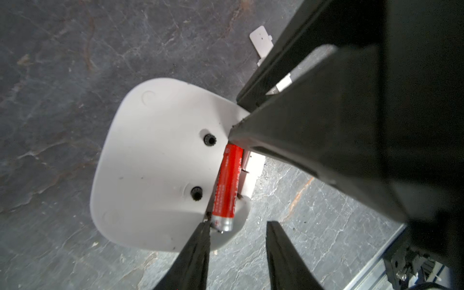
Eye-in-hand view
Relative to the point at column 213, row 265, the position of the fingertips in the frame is higher.
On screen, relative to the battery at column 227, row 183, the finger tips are lower.
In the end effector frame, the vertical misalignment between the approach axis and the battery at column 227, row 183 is 2.4 cm up.
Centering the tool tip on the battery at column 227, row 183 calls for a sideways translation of 0.4 cm to the left.
